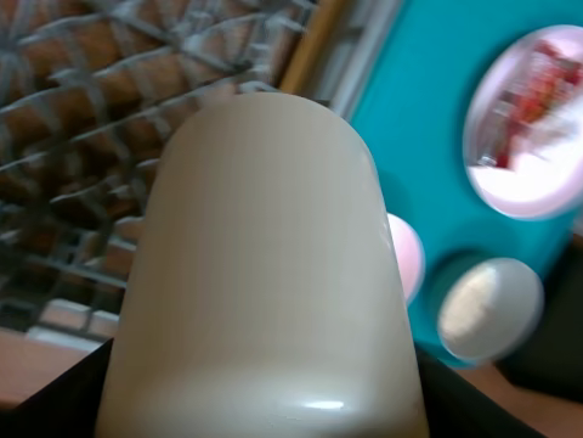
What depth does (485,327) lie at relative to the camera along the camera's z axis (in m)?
0.469

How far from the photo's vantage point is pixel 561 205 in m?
0.439

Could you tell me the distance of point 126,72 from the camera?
29.0 centimetres

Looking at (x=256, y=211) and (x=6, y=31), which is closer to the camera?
(x=256, y=211)

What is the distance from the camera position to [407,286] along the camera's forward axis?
0.385 m

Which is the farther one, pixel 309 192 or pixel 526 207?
pixel 526 207

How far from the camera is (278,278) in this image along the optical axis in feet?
0.239

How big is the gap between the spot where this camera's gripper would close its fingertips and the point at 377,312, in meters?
0.033

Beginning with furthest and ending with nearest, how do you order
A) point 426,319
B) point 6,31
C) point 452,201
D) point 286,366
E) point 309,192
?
point 426,319
point 452,201
point 6,31
point 309,192
point 286,366

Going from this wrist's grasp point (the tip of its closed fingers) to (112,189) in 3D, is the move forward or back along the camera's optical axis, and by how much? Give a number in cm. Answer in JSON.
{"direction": "forward", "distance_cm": 21.5}

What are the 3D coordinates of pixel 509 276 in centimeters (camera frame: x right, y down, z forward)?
(23.8, 6.3, 44.7)

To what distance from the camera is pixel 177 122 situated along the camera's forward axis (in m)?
0.312

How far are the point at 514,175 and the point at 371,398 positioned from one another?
0.424 m

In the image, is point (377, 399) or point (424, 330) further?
point (424, 330)

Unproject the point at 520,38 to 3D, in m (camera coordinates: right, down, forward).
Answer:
(0.214, -0.170, 0.384)

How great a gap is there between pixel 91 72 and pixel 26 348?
25.7cm

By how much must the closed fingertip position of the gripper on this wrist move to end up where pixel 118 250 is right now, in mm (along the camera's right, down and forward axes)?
(-137, -8, 225)

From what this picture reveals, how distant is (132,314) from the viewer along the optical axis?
76mm

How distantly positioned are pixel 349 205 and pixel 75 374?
0.065 m

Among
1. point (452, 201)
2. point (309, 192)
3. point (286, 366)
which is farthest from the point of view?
point (452, 201)

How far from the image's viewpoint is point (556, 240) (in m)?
0.473

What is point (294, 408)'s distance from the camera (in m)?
0.061

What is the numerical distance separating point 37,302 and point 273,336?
0.895ft

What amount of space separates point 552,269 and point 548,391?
183mm

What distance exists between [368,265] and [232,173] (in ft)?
0.117

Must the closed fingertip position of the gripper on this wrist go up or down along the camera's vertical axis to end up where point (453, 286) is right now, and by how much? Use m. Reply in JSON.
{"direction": "down", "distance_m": 0.037}

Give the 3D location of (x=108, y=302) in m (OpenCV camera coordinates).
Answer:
(-0.145, 0.066, 0.302)
